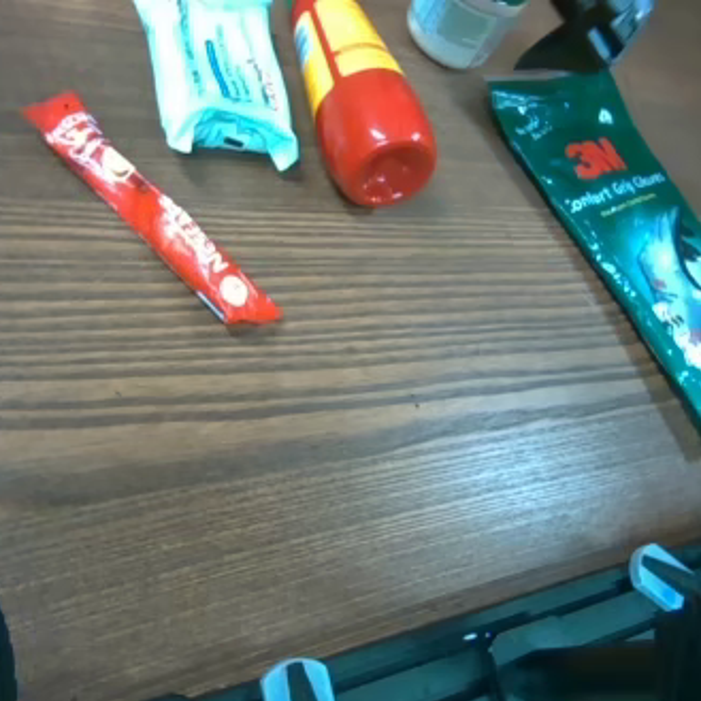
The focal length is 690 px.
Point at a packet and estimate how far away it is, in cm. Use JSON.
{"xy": [218, 71], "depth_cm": 35.8}
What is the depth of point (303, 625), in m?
0.30
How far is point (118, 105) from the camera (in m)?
0.36
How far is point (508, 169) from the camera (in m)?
0.47
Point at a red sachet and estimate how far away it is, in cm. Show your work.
Location: (160, 222)
Edge pixels: (45, 101), (255, 322)
Span in pixels = sqrt((255 - 45)**2 + (322 - 101)**2) = 305 px
Real span ~ 14.8 cm
Distance = focal length * real span / span in pixels = 690 * 14.8 / 305 = 33.5 cm
